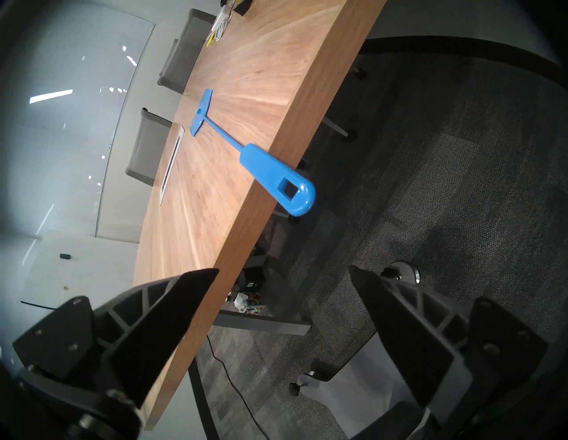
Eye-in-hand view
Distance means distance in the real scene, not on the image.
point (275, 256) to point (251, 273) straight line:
19 cm
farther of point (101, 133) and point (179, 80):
point (101, 133)
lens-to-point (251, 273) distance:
137 cm
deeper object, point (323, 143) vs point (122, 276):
point (122, 276)
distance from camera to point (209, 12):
209 cm
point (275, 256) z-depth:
134 cm
